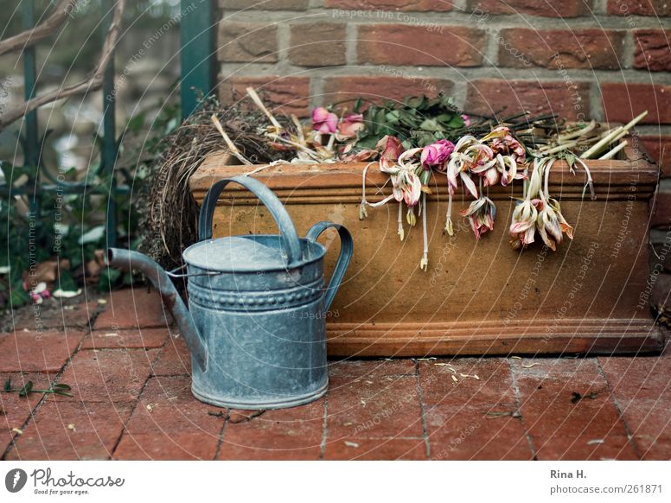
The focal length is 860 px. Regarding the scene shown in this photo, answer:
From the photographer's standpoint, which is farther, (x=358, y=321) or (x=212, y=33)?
(x=212, y=33)

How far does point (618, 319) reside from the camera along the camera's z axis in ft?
7.46

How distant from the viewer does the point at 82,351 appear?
239 centimetres

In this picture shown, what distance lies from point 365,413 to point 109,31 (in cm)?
170

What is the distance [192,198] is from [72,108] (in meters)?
1.69

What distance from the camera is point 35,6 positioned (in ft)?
10.0

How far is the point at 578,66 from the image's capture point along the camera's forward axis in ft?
8.87

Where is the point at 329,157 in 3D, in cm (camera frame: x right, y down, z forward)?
(-2, -26, 239)

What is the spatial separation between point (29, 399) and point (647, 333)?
61.8 inches

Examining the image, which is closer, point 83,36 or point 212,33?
point 212,33

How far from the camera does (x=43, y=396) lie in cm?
209

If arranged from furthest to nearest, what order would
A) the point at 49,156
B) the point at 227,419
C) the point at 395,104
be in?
the point at 49,156, the point at 395,104, the point at 227,419

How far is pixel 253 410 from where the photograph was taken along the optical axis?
200 centimetres

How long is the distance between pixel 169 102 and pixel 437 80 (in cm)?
96

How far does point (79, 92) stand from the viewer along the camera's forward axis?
293 centimetres

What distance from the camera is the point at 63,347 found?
241cm

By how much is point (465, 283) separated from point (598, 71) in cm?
94

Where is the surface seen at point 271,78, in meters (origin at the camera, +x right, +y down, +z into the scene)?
(-0.20, -0.56, 2.77)

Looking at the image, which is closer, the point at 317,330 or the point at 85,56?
the point at 317,330

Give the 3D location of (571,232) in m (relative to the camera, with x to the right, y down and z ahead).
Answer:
(0.60, -0.05, 2.18)

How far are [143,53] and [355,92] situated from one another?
167cm

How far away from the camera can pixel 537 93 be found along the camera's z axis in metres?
2.73

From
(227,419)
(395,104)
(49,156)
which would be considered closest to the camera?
(227,419)
